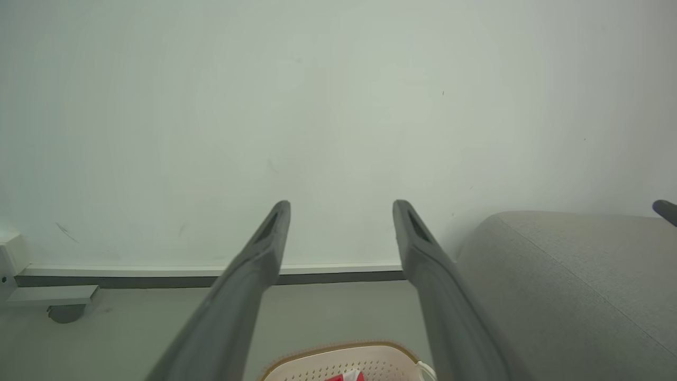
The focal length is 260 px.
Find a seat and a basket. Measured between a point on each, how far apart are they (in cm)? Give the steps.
Seat: at (570, 286), depth ≈ 46.8 cm
Basket: at (338, 357), depth ≈ 47.0 cm
Offset across the image ≈ 45.8 cm
Depth offset = 47.0 − 46.8 = 0.2 cm
Distance = √(offset across the image² + depth offset²) = √(45.8² + 0.2²) = 45.8 cm
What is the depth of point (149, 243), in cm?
60.5
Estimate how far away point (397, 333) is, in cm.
66.1
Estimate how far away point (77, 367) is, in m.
0.460
